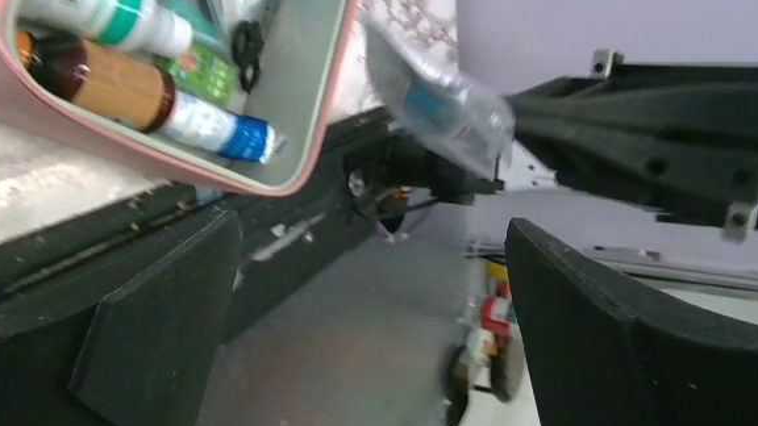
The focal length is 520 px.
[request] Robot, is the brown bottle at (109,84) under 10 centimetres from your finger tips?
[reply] no
